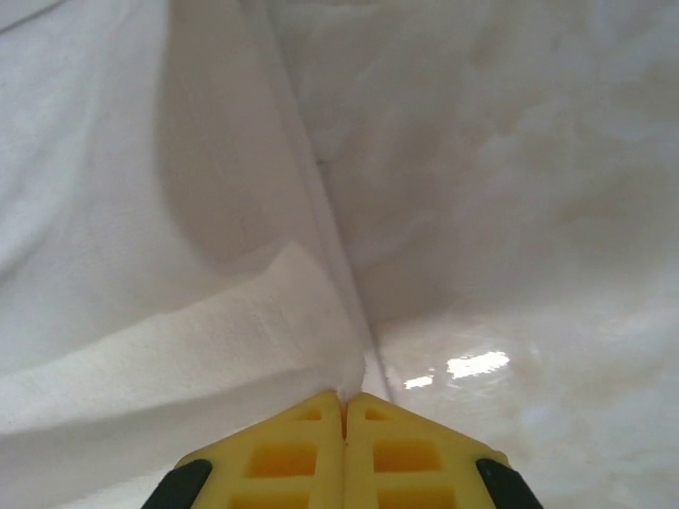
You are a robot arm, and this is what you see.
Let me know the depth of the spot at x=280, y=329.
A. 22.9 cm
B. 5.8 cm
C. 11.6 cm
C
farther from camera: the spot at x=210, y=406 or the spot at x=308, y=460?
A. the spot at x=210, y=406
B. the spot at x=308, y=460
A
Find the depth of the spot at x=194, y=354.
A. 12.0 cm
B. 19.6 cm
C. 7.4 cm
A
